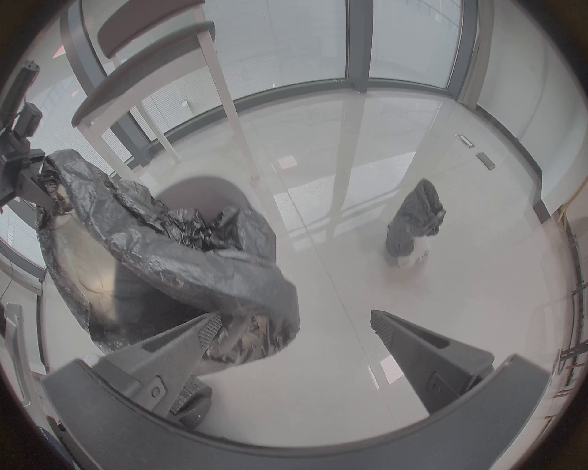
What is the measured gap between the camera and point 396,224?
0.28 m

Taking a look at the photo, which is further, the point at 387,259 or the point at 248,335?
the point at 387,259

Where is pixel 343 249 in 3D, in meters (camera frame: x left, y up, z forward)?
(-0.118, -0.034, 0.368)

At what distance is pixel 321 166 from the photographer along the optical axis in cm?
49.8

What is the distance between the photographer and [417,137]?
0.55 metres

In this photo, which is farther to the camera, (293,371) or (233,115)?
(233,115)

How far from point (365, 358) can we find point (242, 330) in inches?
11.84

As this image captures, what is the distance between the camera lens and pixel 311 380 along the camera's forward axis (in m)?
0.25

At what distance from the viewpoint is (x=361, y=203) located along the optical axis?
419 millimetres

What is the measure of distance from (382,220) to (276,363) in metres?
0.43

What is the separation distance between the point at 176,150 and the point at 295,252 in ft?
2.98

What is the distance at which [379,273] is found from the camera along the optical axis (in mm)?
331

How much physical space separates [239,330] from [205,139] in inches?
36.41

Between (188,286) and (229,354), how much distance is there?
0.230 ft

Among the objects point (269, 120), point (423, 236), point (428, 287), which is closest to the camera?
point (423, 236)

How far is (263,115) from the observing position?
2.391 ft

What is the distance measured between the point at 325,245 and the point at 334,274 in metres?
0.07

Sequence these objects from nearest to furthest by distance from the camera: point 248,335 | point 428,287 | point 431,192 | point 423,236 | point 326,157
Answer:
point 248,335 < point 431,192 < point 423,236 < point 428,287 < point 326,157

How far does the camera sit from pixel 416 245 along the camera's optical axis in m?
0.27

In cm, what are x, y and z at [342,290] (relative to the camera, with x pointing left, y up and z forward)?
(-10.6, -12.0, 32.7)

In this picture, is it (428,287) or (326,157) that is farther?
(326,157)

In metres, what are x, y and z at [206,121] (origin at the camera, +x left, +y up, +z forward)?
(0.517, 0.677, 0.751)

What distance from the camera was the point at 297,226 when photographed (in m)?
0.41
